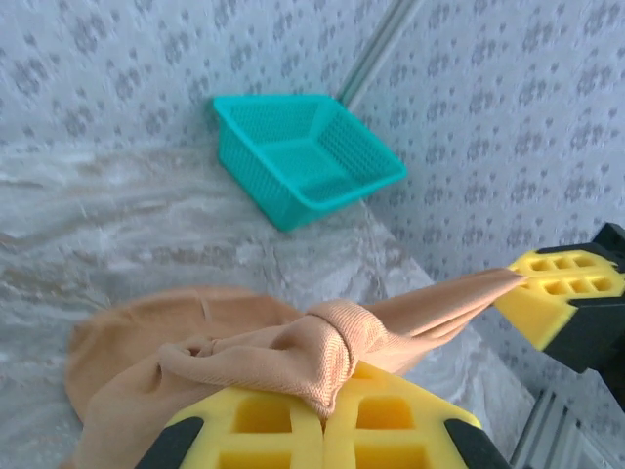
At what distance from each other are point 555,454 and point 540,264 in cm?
58.1

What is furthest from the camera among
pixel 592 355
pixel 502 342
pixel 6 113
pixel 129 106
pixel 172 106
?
pixel 502 342

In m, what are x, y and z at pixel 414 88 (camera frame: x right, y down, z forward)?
(0.200, -0.302, 0.787)

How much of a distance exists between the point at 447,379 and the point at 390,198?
416mm

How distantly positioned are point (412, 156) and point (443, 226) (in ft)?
0.533

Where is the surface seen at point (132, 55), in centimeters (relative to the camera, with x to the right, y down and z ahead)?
(-24.9, -24.2, 51.0)

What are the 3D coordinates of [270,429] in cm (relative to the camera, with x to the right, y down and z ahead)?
(-0.9, 3.7, 7.2)

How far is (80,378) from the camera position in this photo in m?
0.358

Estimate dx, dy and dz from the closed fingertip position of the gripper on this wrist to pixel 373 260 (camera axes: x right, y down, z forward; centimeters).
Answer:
(10.4, 1.2, 62.7)

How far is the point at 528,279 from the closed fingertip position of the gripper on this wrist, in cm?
16.6

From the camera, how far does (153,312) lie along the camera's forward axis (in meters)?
0.429

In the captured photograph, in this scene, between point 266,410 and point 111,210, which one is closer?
point 266,410

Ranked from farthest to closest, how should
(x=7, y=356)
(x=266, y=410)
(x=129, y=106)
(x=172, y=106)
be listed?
(x=172, y=106) > (x=129, y=106) > (x=7, y=356) > (x=266, y=410)

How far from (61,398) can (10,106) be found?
357mm

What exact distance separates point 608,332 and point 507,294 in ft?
0.169

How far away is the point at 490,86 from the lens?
0.694 meters

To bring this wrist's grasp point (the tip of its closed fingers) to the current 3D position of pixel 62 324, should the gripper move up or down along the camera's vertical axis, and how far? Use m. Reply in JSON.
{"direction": "down", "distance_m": 0.057}

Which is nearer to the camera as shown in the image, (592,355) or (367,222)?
(592,355)

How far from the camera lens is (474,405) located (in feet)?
1.984

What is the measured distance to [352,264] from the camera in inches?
26.90

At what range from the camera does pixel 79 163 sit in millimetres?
530

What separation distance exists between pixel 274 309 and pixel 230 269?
9.0 cm

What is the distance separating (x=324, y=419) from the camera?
0.208 feet

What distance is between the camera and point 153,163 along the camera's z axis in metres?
0.603

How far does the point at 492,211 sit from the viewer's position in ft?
2.424

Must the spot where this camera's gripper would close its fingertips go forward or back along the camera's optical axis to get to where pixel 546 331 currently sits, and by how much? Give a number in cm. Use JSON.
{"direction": "forward", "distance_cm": 10.9}

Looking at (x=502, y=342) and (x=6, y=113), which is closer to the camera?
(x=6, y=113)
